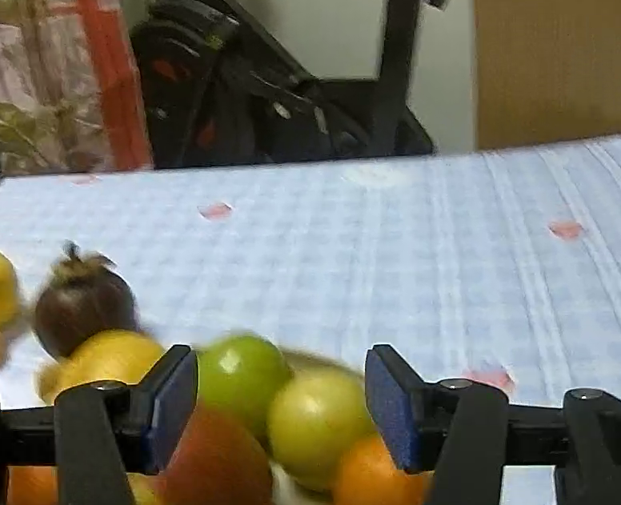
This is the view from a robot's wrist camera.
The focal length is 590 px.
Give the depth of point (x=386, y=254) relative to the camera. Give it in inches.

Maybe 14.2 in.

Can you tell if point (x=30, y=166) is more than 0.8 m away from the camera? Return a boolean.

True

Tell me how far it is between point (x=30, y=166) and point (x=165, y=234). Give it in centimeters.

I'd say 77.3 cm.

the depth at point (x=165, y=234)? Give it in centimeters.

That's 41.3 cm.

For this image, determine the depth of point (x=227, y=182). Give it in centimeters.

About 47.7 cm.

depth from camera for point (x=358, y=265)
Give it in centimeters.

Around 35.3 cm.

